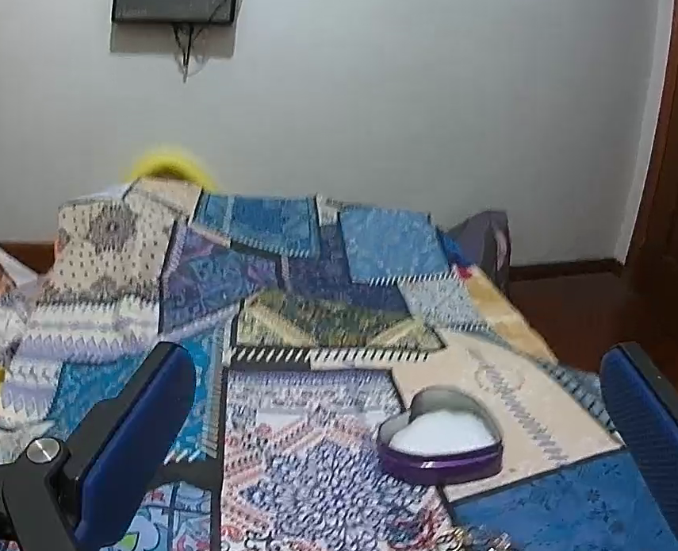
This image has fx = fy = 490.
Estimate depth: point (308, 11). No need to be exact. 142 cm.
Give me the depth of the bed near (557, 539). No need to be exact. 29 cm.
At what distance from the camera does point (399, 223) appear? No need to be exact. 100 cm.
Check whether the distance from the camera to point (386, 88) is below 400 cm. Yes.
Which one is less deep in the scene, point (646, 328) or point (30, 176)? Point (30, 176).
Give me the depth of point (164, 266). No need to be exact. 72 cm.
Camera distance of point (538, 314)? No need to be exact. 187 cm.
